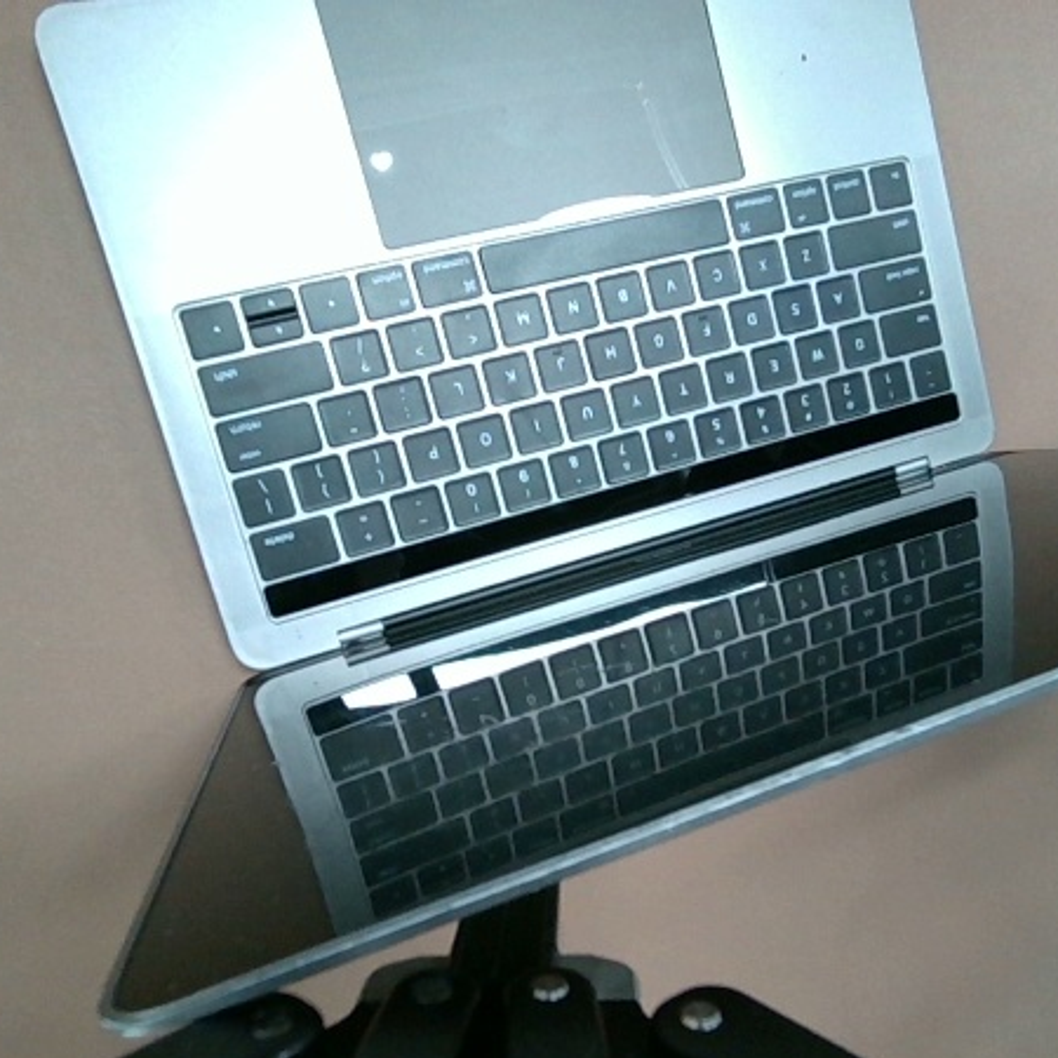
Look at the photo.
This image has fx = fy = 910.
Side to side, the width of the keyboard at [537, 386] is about 0.100 m.
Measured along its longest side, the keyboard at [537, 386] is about 0.269 m.
